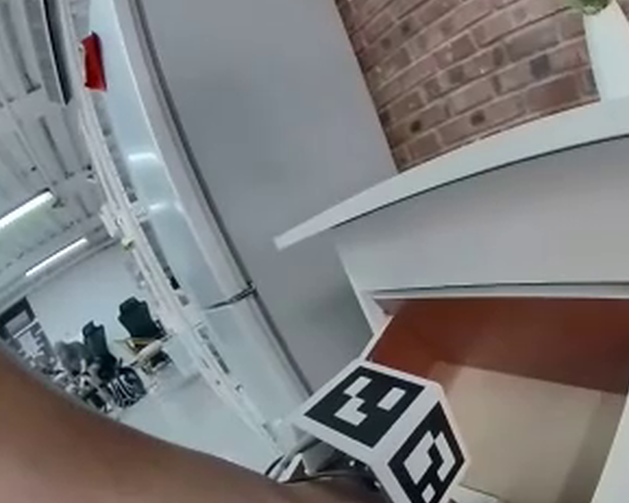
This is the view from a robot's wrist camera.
From where the camera stands, is the spot at (170, 373) or the spot at (242, 323) closer?
spot at (242, 323)

Estimate how far from the lens the spot at (236, 240) is. [m] Leave out the unit.
0.690

Tell me how far into the scene the spot at (223, 88) sits, measured from the camera. [m] Leave out the unit.
0.722

What depth does the camera see the spot at (521, 68) at, in m? Leave out the unit.
0.607

